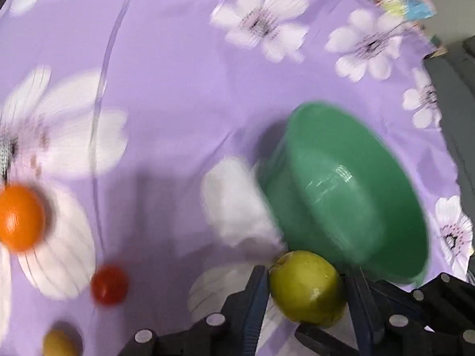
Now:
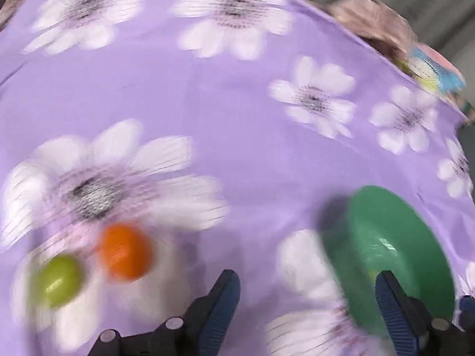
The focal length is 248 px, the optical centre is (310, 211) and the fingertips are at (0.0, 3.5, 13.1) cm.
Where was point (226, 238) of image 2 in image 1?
[132, 178]
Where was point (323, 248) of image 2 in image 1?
[258, 180]
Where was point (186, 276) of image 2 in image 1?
[89, 231]
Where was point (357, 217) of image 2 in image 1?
[303, 143]
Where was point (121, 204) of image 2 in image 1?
[17, 160]
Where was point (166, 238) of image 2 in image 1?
[66, 189]
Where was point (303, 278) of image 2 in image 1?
[230, 219]
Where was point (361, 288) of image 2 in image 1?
[307, 230]
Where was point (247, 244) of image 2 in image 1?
[159, 183]
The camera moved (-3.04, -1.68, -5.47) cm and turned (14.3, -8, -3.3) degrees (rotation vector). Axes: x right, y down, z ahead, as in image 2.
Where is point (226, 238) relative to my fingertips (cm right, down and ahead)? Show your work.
In image 1: (132, 178)
Lens distortion: too large to triangulate
Depth ≈ 21.9 cm
Right of the camera ≈ -7.8 cm
Down from the camera ≈ 2.5 cm
Offset = (right, down, depth) - fingertips = (-7.8, 2.5, 21.9) - (0.0, 3.5, 13.1) = (-7.8, -1.0, 8.8) cm
Between the fingers? no
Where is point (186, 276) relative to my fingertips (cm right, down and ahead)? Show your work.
In image 1: (89, 231)
Lens distortion: too large to triangulate
Depth ≈ 18.9 cm
Right of the camera ≈ -10.7 cm
Down from the camera ≈ 5.6 cm
Offset = (right, down, depth) - fingertips = (-10.7, 5.6, 18.9) - (0.0, 3.5, 13.1) = (-10.7, 2.1, 5.8) cm
Between the fingers? no
